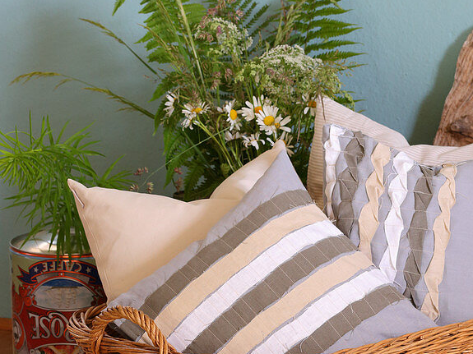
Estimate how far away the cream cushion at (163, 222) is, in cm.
279.3
